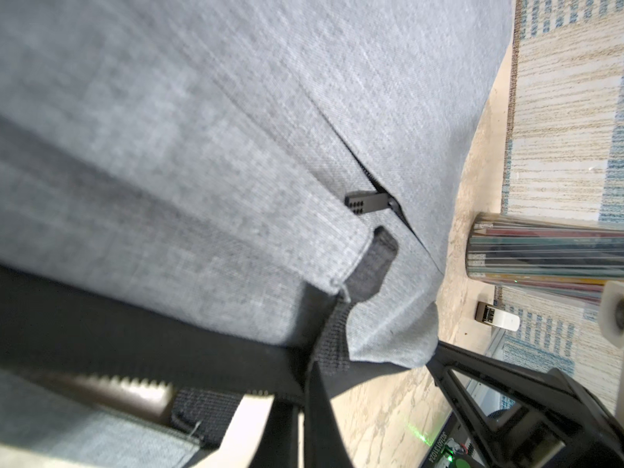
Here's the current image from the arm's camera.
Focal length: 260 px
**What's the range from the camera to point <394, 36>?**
The distance from the camera to point <394, 36> comes out to 11.9 cm.

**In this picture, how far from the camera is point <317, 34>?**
The range from the camera to point <317, 34> is 8.7 cm.

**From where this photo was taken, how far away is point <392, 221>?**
Point <392, 221> has a depth from the camera of 14.0 cm.

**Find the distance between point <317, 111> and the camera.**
Point <317, 111> is at a depth of 9.1 cm.

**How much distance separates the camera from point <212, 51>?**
The depth of point <212, 51> is 6.5 cm.

